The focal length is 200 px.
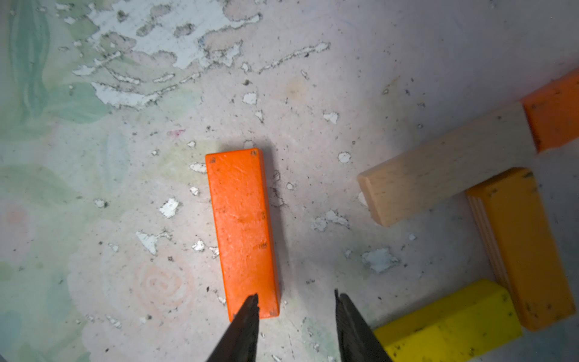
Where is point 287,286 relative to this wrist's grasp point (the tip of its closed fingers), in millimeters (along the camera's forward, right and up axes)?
(32, -3, -7)

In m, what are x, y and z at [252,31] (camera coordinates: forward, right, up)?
(0.115, -0.023, 0.083)

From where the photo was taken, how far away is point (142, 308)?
127 mm

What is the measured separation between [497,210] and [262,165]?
132mm

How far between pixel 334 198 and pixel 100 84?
14.9cm

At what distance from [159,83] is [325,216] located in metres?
0.12

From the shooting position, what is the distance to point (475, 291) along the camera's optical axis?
12.4 cm

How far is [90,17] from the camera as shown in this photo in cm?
11.4

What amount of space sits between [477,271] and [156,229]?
0.20 m

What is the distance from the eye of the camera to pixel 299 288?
12.7 cm

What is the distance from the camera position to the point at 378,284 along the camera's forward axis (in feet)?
0.42

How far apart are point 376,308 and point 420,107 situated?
118 millimetres

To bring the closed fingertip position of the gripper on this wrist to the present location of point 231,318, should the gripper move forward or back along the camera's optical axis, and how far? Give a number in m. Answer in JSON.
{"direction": "forward", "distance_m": 0.019}

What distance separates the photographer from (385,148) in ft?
0.40

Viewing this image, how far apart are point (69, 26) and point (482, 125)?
23.1cm

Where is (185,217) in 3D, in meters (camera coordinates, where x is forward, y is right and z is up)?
(0.123, -0.065, -0.017)

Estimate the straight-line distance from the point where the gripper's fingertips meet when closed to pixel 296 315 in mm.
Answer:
41

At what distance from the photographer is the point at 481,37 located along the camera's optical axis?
117 mm

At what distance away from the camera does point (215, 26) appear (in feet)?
0.38

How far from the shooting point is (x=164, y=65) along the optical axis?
11.6 centimetres

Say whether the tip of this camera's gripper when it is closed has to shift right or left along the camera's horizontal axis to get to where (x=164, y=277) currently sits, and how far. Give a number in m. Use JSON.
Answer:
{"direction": "left", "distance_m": 0.080}

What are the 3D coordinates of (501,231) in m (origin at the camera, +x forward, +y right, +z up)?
(0.113, 0.117, -0.023)
